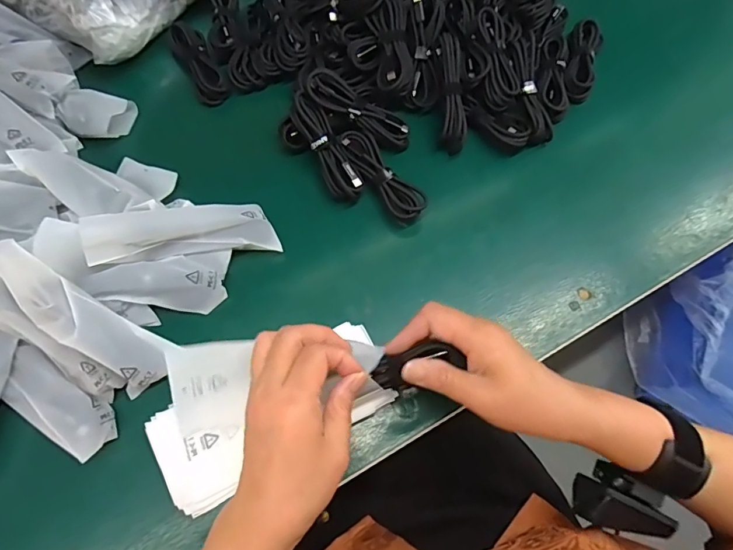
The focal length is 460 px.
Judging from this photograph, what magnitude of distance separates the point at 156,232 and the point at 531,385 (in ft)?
1.013

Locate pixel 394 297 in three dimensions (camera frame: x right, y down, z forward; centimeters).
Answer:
(2.6, 2.1, 42.7)

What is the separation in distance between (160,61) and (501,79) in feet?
1.252

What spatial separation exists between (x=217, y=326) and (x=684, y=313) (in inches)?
40.70

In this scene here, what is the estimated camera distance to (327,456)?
277mm

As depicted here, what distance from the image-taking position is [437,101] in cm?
48.9

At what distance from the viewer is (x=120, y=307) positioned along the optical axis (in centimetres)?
38.4

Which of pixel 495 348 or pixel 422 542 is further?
pixel 422 542

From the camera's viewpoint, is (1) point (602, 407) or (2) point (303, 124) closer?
(1) point (602, 407)

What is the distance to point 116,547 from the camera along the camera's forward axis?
1.106 ft

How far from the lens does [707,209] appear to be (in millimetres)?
464

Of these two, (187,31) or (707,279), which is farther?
(707,279)

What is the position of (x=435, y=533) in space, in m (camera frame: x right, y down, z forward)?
(0.060, 0.223, 0.397)

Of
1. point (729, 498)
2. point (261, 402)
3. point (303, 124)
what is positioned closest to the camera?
point (261, 402)

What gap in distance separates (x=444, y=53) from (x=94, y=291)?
39.4 centimetres

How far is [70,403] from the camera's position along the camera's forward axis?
13.80 inches

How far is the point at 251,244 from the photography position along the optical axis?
417mm

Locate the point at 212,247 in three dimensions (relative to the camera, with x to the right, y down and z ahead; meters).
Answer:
(-0.137, -0.024, 0.409)

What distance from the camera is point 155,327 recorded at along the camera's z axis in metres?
0.396

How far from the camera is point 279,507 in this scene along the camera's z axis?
0.262m

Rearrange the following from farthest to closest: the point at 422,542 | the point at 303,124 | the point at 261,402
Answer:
the point at 303,124, the point at 422,542, the point at 261,402

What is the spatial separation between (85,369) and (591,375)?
118.3cm

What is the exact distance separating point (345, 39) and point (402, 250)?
238 millimetres
